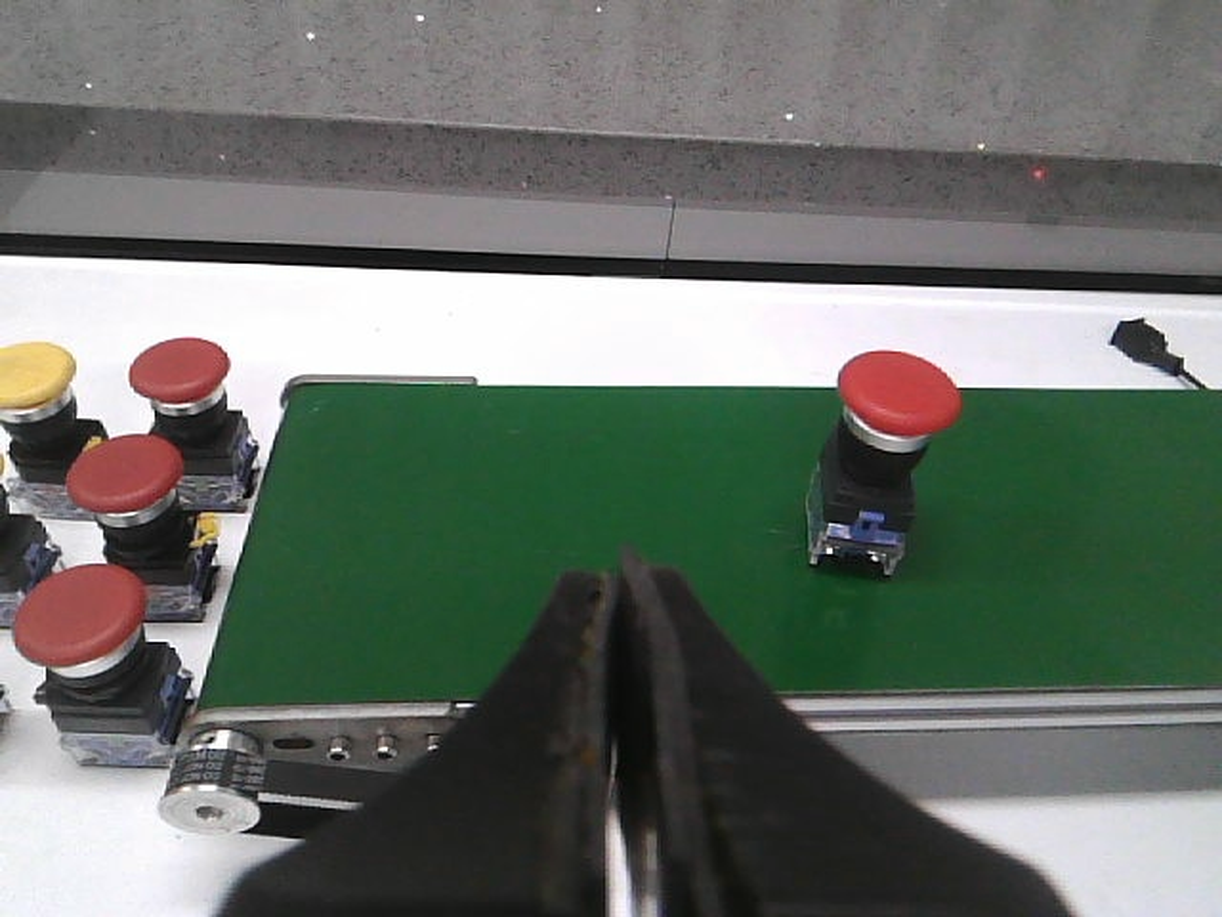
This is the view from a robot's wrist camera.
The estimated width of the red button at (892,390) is 4 centimetres.
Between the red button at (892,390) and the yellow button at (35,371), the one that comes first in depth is the red button.
